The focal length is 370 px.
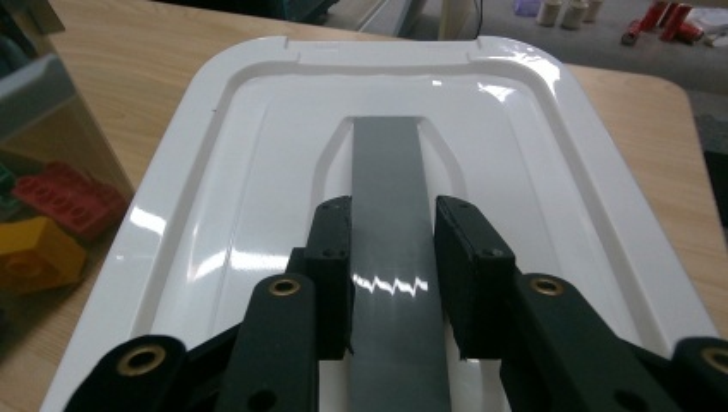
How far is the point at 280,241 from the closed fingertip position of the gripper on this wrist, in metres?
0.069

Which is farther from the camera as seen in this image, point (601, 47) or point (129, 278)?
point (601, 47)

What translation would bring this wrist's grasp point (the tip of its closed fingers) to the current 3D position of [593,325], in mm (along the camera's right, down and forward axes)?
(28, 13, -52)

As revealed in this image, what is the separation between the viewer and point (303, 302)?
2.58 inches

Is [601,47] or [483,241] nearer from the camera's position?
[483,241]

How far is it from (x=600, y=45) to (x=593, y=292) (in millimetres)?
1888

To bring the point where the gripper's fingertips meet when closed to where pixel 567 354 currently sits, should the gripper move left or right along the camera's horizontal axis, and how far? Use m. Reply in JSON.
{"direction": "right", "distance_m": 0.021}

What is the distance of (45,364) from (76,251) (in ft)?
0.172

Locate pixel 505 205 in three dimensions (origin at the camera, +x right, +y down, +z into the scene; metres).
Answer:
(0.067, 0.000, 0.176)

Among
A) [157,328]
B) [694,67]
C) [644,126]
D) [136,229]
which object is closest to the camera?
[157,328]

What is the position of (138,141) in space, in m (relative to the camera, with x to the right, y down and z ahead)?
(-0.163, -0.046, 0.269)

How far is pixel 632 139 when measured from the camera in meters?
0.251

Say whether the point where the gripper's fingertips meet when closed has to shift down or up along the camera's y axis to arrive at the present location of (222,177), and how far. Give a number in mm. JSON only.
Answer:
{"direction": "up", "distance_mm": 21}

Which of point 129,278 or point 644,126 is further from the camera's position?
point 644,126

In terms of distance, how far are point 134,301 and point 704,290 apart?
249 mm

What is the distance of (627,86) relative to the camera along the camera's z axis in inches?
11.48

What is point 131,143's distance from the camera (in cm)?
26.8

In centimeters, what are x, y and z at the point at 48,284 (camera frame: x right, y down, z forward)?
(-15.3, 3.8, 18.0)

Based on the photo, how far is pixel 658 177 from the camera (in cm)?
22.8

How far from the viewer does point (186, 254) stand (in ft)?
0.526

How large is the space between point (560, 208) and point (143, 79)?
0.340 m

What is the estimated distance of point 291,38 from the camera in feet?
1.196

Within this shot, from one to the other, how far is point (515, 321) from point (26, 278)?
20.8cm

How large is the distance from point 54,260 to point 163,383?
0.170 m

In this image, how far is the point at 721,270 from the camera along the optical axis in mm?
187

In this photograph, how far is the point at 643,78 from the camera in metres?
0.299

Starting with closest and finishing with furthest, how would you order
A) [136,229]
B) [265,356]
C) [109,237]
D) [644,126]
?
[265,356], [136,229], [109,237], [644,126]
